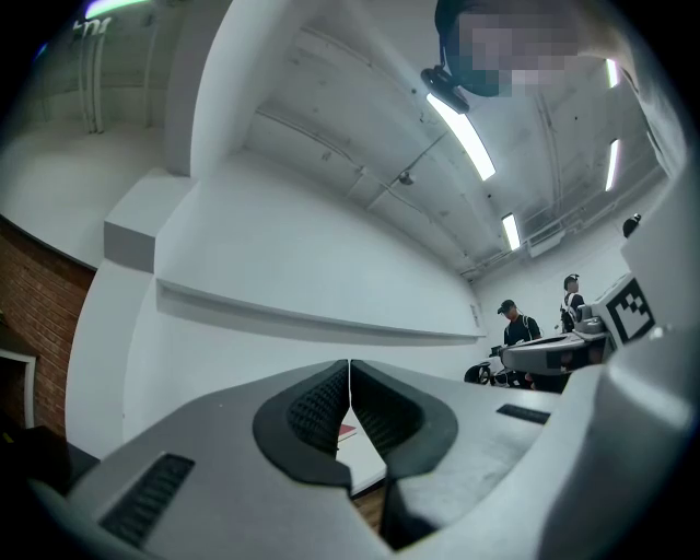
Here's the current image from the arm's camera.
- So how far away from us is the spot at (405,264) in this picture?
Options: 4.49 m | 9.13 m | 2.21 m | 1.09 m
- 2.21 m
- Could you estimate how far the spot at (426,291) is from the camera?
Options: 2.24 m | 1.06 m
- 2.24 m
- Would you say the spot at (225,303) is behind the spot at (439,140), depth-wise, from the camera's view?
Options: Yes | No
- No
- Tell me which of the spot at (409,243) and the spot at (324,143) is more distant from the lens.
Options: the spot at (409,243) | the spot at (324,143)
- the spot at (409,243)
